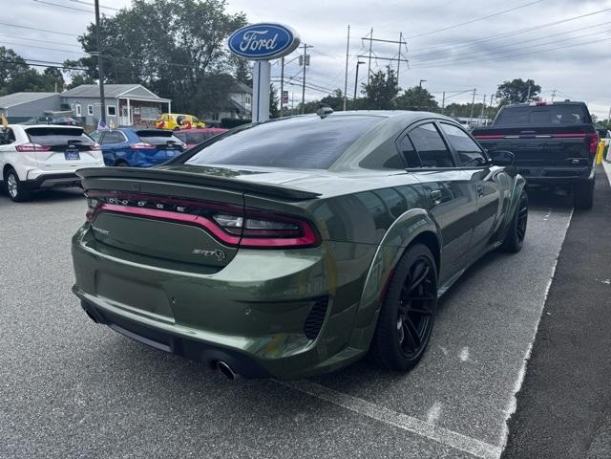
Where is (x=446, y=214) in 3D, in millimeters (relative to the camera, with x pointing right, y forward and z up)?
(954, 3264, 100)

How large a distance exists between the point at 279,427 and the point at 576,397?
5.31 feet

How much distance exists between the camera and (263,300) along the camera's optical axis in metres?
2.02

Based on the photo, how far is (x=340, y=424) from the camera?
235 cm

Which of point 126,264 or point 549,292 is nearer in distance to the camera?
point 126,264

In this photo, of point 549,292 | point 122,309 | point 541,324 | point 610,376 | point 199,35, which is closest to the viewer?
point 122,309

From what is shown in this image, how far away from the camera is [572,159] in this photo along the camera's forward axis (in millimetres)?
7910

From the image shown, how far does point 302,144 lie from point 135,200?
112cm

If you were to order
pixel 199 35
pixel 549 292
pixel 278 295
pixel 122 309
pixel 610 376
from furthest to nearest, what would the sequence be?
pixel 199 35 > pixel 549 292 > pixel 610 376 > pixel 122 309 > pixel 278 295

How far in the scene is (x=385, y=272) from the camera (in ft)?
8.08

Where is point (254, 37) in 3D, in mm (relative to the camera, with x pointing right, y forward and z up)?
(-1166, 10992, 4369)

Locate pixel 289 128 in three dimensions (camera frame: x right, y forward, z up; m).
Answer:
(-0.11, 3.39, 0.71)

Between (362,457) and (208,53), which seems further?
(208,53)

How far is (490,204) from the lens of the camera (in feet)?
14.1

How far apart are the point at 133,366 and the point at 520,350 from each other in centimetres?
246

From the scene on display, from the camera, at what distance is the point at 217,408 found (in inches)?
97.6

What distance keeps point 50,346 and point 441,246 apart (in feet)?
8.62

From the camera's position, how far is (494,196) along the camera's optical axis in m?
4.43

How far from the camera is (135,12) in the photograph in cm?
5634

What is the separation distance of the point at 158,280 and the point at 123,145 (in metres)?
10.8

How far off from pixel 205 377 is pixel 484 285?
9.25 feet

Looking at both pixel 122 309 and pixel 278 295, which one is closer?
pixel 278 295

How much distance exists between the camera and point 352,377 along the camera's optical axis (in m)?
2.79
